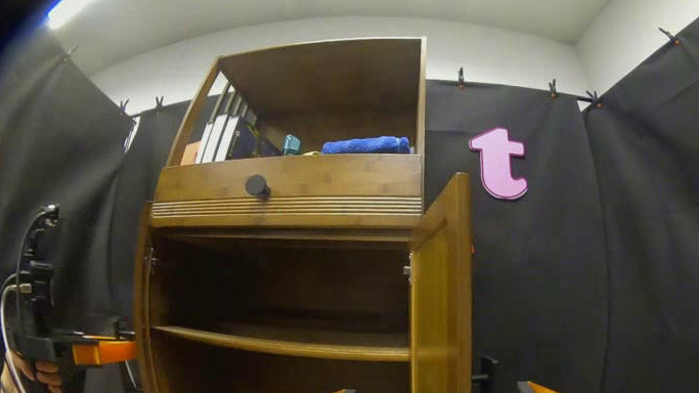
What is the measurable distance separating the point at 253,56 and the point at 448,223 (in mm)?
744

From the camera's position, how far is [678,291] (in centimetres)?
42.4

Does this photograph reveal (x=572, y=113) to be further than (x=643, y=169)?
Yes

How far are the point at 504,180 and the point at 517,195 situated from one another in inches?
2.42

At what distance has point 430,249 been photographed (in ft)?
1.03

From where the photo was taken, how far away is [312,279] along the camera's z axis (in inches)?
28.02

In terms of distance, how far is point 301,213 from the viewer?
50.5 cm

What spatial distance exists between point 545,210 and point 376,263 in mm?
502

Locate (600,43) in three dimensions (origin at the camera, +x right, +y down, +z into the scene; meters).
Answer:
(1.390, -1.183, 1.366)

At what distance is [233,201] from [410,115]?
1.776 ft

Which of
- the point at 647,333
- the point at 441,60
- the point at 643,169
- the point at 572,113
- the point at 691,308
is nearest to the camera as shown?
the point at 691,308

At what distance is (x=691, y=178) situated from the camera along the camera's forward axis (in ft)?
1.49

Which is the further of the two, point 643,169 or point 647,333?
point 643,169

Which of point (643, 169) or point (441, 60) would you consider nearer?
point (643, 169)

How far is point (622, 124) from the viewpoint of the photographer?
2.426ft

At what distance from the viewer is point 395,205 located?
1.570 ft

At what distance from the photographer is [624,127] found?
730mm

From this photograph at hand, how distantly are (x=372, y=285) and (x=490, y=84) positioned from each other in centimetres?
85.2

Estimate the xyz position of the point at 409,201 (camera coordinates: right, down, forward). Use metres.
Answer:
(0.088, 0.007, 0.476)

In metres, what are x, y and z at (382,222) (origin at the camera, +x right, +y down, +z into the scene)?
(0.047, 0.042, 0.468)

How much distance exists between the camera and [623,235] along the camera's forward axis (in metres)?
0.66

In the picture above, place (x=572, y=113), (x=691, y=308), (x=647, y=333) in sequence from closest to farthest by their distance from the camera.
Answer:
(x=691, y=308) < (x=647, y=333) < (x=572, y=113)

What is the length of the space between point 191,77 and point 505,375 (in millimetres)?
2285
